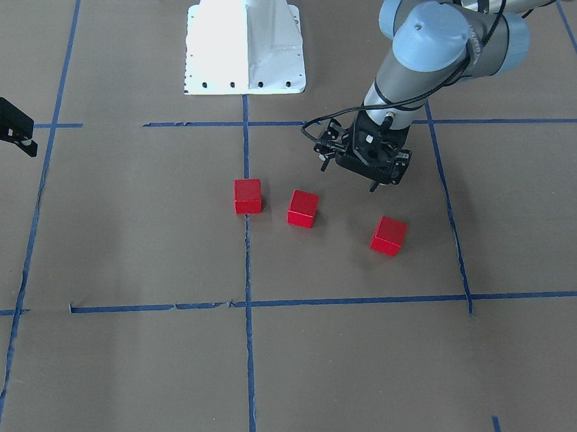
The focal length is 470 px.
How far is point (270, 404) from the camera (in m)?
0.767
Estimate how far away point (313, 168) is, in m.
0.959
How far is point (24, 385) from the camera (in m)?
0.762
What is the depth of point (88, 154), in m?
0.951
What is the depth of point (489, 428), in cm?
76.0
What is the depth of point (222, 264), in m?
0.865
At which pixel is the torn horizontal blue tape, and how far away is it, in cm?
(122, 308), 82.0 cm
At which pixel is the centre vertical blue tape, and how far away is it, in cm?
(252, 392), 77.6 cm
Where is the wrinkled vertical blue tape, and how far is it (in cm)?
(435, 146), 99.5 cm
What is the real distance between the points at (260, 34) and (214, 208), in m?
0.387
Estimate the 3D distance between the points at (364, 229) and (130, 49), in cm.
67.3
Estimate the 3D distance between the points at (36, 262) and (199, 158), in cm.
36.4
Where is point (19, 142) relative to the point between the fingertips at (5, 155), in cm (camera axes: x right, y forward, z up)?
4.7, -4.8, 0.8
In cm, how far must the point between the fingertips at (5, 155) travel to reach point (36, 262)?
24.3
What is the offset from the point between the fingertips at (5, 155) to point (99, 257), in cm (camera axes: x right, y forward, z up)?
6.4, 18.3, -15.1
